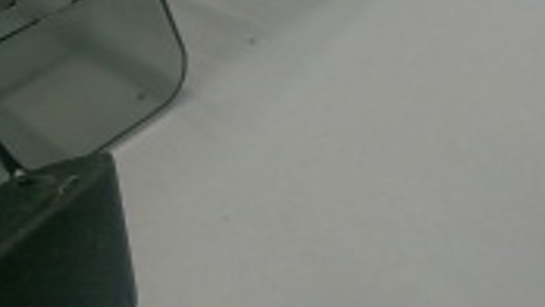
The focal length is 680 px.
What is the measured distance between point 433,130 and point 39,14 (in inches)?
7.17

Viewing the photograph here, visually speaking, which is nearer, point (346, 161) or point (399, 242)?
point (399, 242)

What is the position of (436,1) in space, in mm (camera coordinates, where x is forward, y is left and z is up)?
(238, -58, 54)

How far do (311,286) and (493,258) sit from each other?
0.042 metres

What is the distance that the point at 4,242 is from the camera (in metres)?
0.072

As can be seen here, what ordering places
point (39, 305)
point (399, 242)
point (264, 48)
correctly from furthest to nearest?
point (264, 48) > point (399, 242) > point (39, 305)

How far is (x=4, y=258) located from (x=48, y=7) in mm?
246

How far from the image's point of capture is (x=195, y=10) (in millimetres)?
275

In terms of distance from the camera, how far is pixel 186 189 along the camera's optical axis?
19.7 centimetres

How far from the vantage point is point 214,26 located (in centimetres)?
26.2

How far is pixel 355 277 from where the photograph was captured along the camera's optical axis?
157 millimetres

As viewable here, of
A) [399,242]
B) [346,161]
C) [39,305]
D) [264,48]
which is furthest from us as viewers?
[264,48]

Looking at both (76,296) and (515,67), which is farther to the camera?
(515,67)

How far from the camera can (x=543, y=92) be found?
0.187m

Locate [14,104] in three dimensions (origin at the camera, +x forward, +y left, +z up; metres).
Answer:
(0.197, 0.066, 0.013)

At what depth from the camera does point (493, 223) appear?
15.7 cm

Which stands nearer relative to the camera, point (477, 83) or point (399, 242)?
point (399, 242)

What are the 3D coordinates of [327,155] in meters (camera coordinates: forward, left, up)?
(0.192, -0.016, 0.000)

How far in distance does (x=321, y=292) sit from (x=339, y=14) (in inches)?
4.85

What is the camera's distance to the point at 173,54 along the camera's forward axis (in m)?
0.222

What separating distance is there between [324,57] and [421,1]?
0.044 meters

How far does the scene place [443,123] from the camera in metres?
0.188

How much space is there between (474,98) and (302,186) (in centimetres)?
5.7
